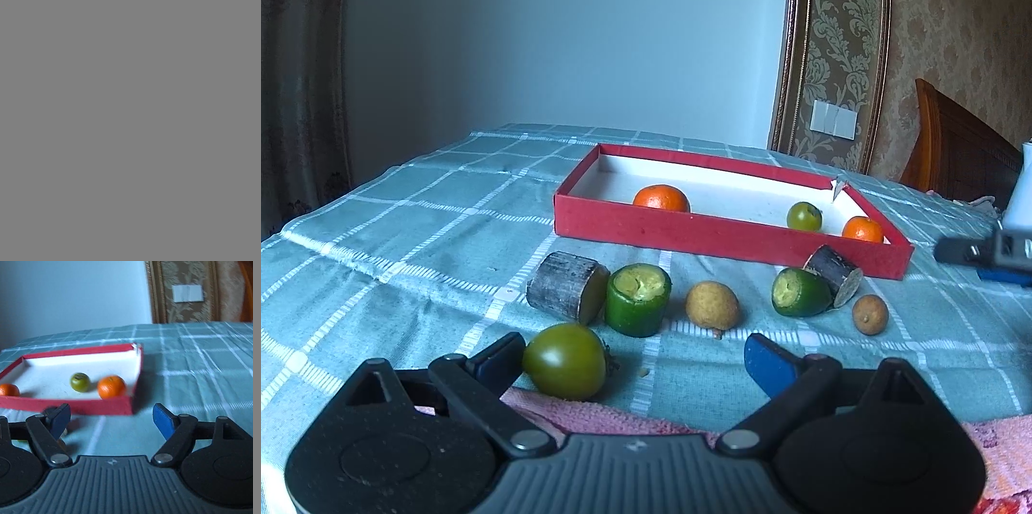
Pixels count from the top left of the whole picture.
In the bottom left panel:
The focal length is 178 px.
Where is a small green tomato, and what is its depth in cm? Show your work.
Location: (79, 382)
Opposite edges: (69, 382), (90, 382)
Span in the image = 90 - 69 = 21 px
Physical span ≈ 3.6 cm
Depth = focal length * physical span / span in the image = 178 * 3.6 / 21 = 30.5 cm
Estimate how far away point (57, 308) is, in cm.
89.7
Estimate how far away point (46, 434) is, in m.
0.072
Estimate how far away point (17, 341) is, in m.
0.952
